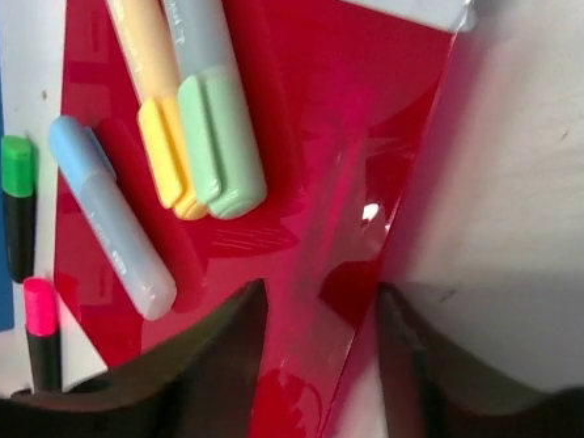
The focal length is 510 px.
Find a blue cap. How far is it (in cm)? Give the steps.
Location: (79, 156)
Opposite edges: (57, 161), (97, 141)
Size in the image = √((97 - 57)² + (161 - 141)²) = 45 px
Real size ≈ 2.2 cm
Distance from the camera = focal length · real size / size in the image = 510 · 2.2 / 45 = 24.9 cm
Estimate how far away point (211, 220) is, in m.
0.20
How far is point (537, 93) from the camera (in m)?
0.11
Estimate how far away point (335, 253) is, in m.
0.15
